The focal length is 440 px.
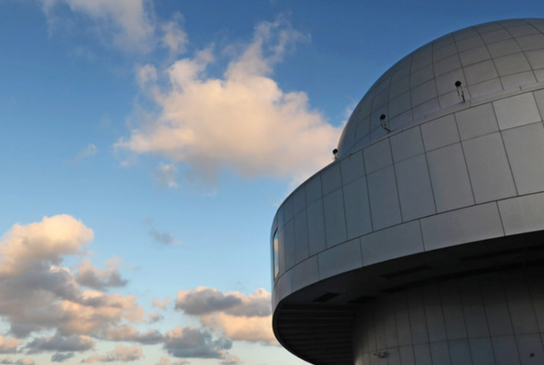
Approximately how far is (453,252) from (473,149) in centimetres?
373

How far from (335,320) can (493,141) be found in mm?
15925

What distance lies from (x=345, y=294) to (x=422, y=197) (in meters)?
7.40

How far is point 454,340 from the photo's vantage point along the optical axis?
19.6 meters

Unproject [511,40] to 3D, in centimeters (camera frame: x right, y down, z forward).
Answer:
(1168, -692, 2357)

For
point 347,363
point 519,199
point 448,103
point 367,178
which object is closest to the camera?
point 519,199

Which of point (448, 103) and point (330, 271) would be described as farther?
point (448, 103)

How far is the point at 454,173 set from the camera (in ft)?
53.1

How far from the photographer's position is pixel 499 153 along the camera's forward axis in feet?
51.6

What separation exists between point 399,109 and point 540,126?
8447 mm

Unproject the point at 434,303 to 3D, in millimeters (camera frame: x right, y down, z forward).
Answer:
(7429, 5624, 20720)

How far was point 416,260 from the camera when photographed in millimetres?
17200

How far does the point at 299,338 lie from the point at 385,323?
37.2 feet

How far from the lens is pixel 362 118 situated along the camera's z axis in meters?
25.8

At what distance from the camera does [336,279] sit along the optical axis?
18.9 metres

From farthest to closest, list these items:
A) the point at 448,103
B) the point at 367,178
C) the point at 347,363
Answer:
the point at 347,363 > the point at 448,103 > the point at 367,178

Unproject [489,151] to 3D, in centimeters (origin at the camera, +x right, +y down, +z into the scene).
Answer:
(735, -100, 1591)

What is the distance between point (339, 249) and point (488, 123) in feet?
23.1

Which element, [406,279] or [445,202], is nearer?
[445,202]

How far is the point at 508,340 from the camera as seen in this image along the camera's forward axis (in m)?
18.3

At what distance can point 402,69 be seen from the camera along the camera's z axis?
25.9 m

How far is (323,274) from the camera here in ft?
61.4

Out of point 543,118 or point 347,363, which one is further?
point 347,363
